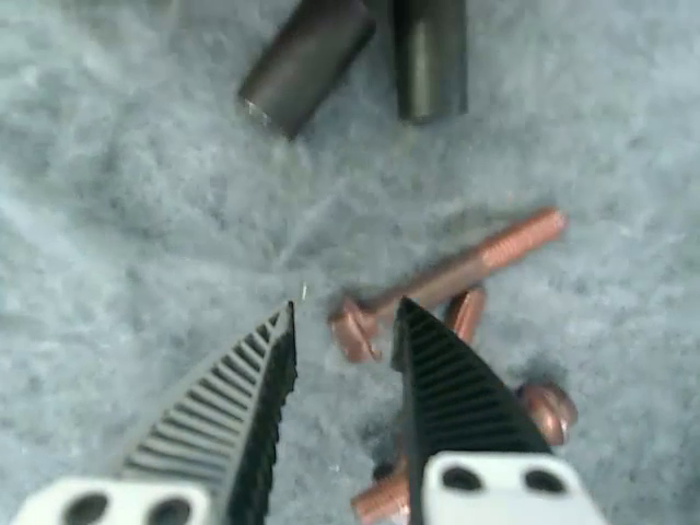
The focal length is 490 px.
Need to know if pixel (557, 356) is further from the camera than pixel (686, 53). (yes/no) -> Yes.
How far is the bolt seen at (448, 279) away from pixel (536, 161)? (Unit: centimeters) Leave out the unit. -> 4.1
Distance from camera: which is greater, the bolt seen at (448, 279) or pixel (312, 43)? -> bolt seen at (448, 279)
What's the as-the-crow-flies distance from pixel (129, 295) to pixel (557, 356)? (Unit: centimeters) Leave out the unit. -> 13.1
Please report the distance between the lens and pixel (536, 161). (Unit: centimeters) Leave out the unit. -> 13.9
what's the real distance pixel (312, 43) to pixel (121, 403)
(Unit: centimeters) Leave out the unit. -> 11.0
